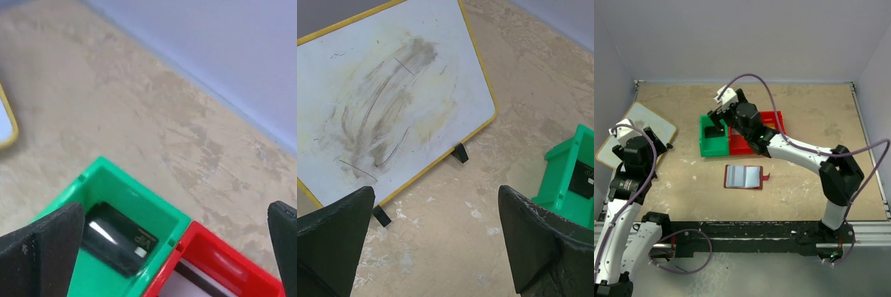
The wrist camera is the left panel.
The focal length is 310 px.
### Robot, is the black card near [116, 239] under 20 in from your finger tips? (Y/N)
Y

